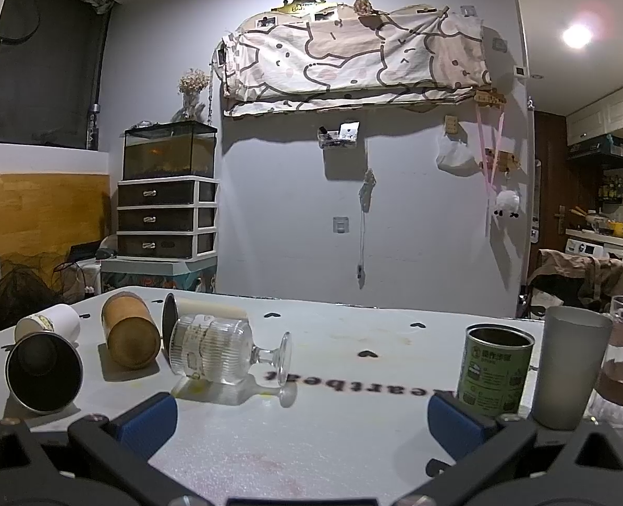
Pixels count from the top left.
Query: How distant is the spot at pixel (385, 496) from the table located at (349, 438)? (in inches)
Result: 3.2 in
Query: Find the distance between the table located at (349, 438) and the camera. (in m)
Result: 0.310 m
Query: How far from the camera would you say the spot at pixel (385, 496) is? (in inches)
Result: 9.1 in
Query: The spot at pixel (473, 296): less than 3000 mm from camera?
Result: yes
